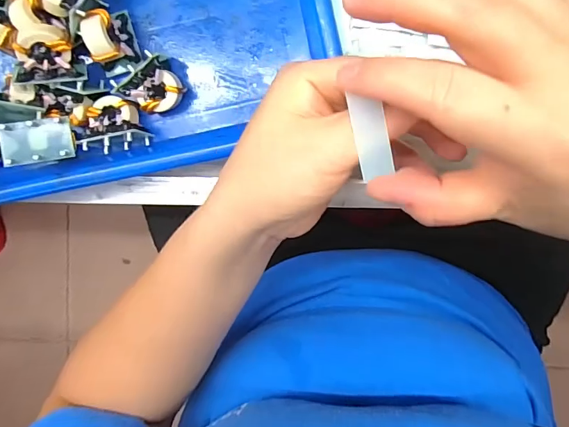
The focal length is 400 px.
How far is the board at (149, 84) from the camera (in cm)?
25.9
